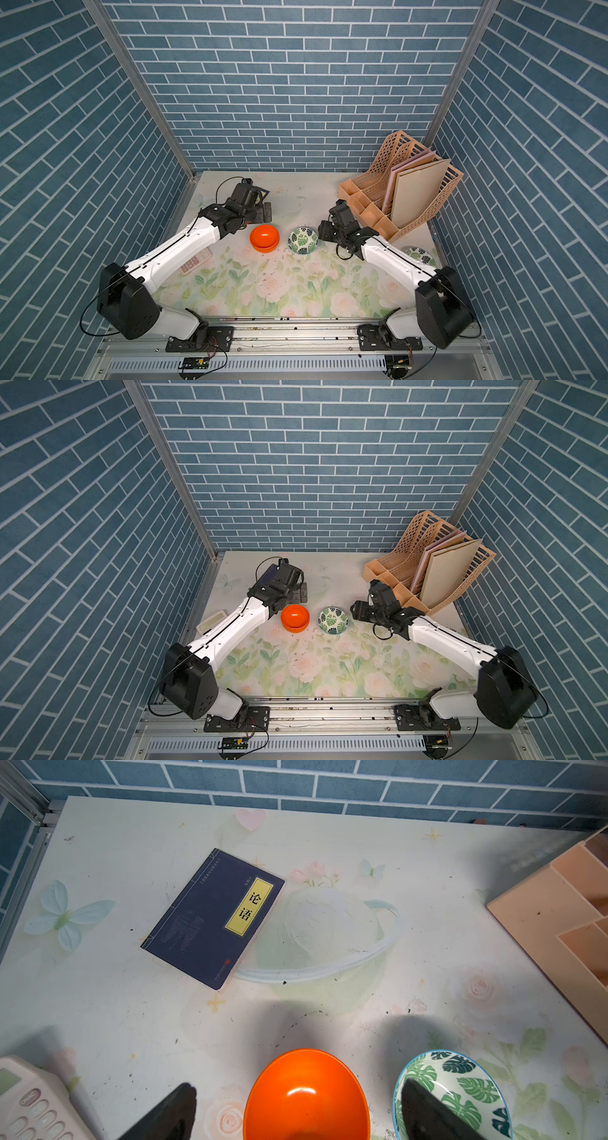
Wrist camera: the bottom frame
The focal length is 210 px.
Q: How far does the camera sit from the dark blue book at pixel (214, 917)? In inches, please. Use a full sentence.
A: The distance between the lens and the dark blue book at pixel (214, 917) is 12.0 in.
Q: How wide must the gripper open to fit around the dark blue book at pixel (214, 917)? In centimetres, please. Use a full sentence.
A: The dark blue book at pixel (214, 917) is approximately 12.9 cm in width.
